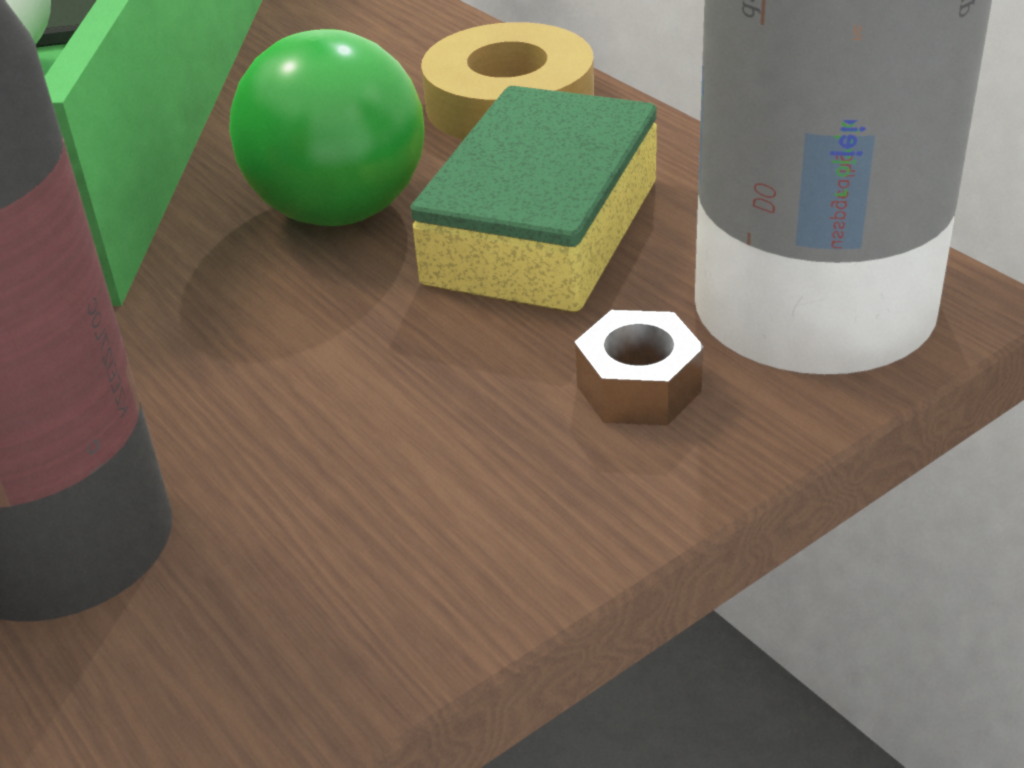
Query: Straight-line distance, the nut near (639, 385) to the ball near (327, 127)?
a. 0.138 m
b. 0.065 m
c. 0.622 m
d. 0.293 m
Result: a
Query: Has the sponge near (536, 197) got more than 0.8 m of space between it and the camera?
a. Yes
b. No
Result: b
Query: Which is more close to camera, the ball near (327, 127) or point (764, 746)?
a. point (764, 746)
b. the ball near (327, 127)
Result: b
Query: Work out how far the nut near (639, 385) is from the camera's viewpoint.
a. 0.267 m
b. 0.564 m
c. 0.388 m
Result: c
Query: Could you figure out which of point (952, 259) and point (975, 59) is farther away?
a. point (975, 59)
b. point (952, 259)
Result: b
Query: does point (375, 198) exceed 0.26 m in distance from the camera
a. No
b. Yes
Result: b
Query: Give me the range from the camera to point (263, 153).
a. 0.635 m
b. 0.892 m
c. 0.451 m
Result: c
